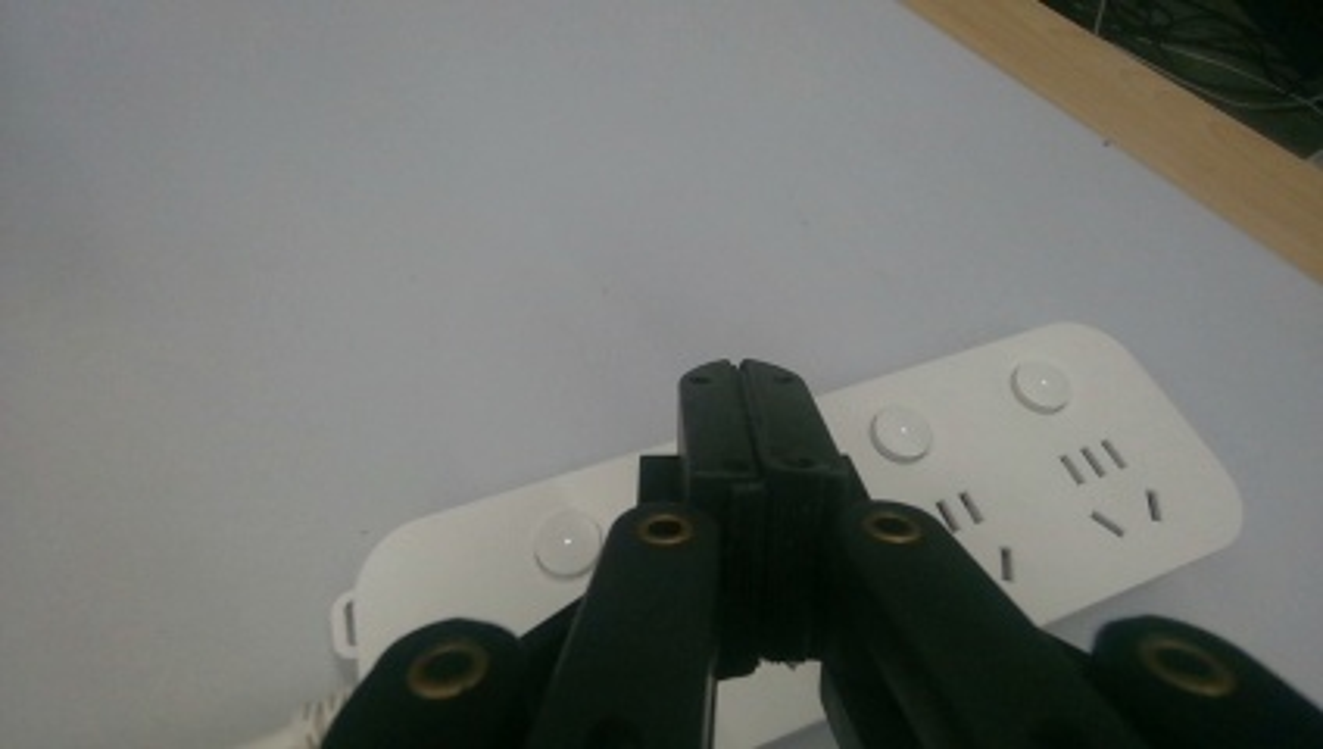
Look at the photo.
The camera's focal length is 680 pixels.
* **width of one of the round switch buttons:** 1.5 cm.
